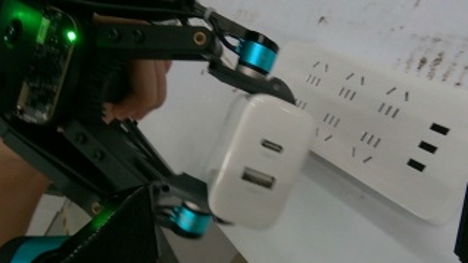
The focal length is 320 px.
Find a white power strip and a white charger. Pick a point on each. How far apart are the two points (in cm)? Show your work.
White power strip: at (411, 132), depth ≈ 22.3 cm
White charger: at (262, 150), depth ≈ 11.0 cm
Offset across the image ≈ 10.3 cm
Depth offset = 22.3 − 11.0 = 11.3 cm
Straight-line distance = √(offset across the image² + depth offset²) = √(10.3² + 11.3²) = 15.3 cm
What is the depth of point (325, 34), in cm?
33.7
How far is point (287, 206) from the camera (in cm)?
31.2
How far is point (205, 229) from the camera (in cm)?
14.6
